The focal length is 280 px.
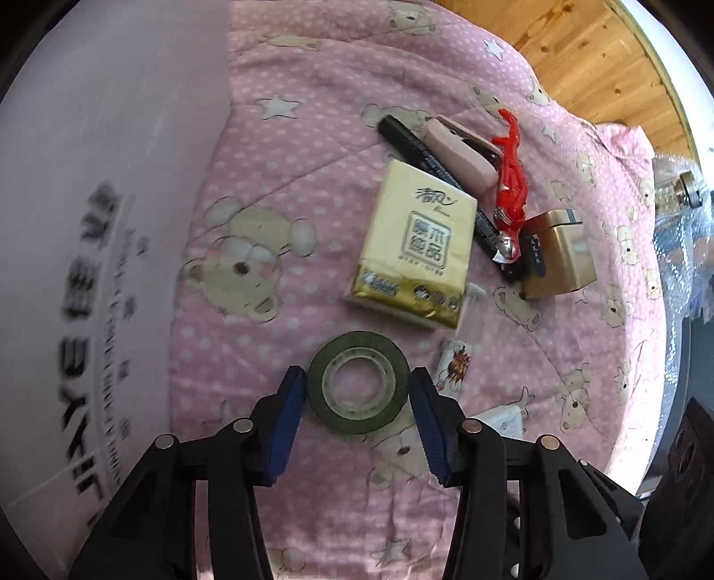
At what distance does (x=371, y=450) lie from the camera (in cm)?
12.5

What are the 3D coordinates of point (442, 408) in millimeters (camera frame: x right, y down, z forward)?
(30, 37, 86)

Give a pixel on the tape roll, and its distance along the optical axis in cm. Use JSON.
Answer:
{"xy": [358, 383], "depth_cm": 12.6}

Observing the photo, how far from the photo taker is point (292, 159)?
133 millimetres

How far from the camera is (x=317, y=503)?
114 millimetres

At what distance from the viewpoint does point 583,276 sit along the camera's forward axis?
0.128 meters

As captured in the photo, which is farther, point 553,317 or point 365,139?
point 553,317

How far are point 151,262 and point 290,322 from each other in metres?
0.067

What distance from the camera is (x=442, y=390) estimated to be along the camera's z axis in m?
0.131

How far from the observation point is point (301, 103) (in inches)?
5.41

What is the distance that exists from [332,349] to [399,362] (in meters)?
0.032

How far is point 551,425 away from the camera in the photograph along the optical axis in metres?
0.161

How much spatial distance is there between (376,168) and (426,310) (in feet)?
0.288

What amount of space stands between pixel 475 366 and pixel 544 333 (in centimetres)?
7.3

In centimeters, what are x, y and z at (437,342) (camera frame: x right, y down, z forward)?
(4.3, 2.2, 14.1)

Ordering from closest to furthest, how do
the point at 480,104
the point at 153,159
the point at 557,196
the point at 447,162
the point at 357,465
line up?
the point at 153,159
the point at 357,465
the point at 447,162
the point at 480,104
the point at 557,196

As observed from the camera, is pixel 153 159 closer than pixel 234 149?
Yes

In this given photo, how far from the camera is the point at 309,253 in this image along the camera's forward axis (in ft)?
0.424
